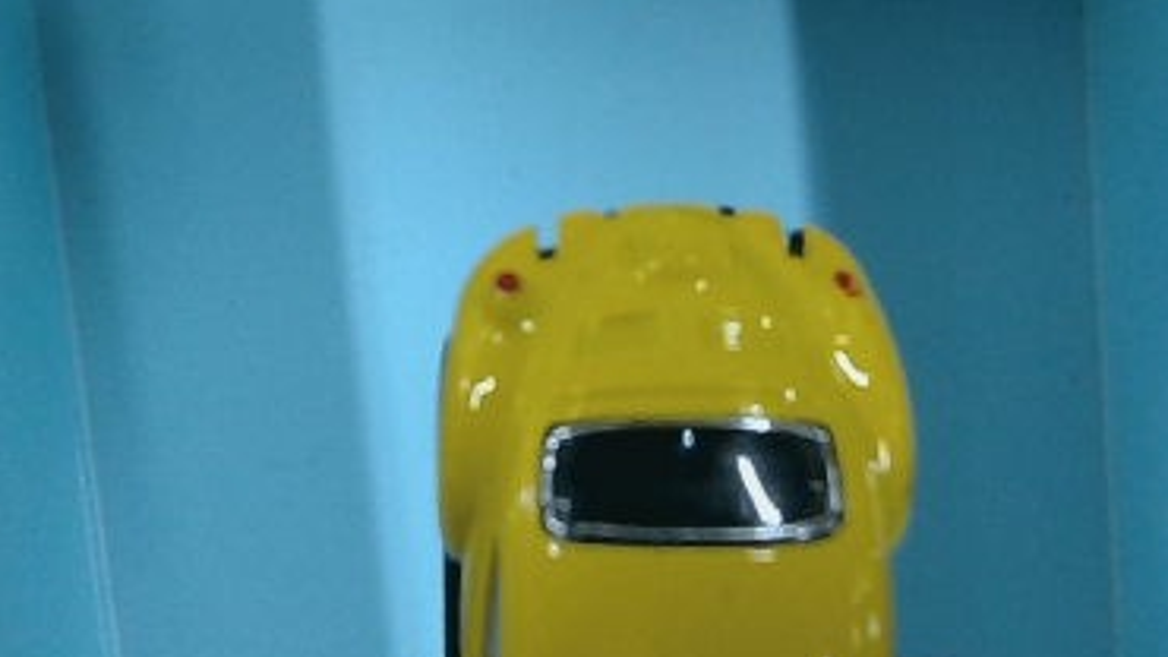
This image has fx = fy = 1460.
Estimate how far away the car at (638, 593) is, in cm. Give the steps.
Real size ≈ 4.3 cm
Opposite edges: (449, 593), (891, 593)
Size in the image = 891 - 449 = 442 px
Distance = focal length × real size / size in the image = 1460 × 4.3 / 442 = 14.2 cm
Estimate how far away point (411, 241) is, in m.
0.308
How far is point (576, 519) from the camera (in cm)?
13.0
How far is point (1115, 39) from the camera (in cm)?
29.3
